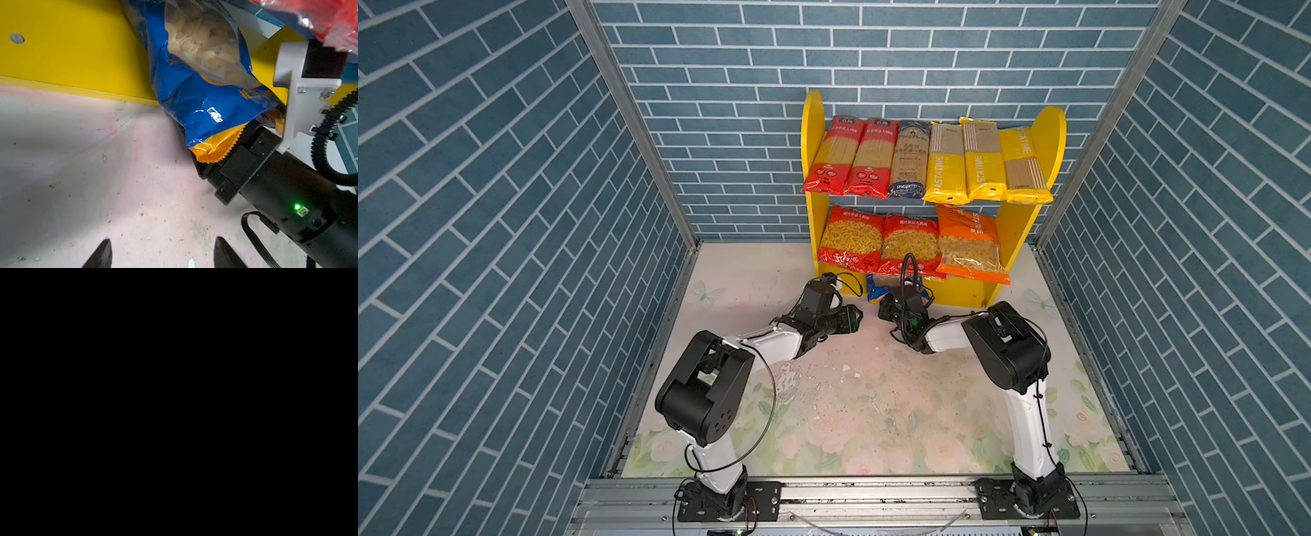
How should the jaws travel relative to themselves to get to the blue bag @ (191,93)? Roughly is fine.
Right: 2 centimeters, up: 6 centimeters and forward: 8 centimeters

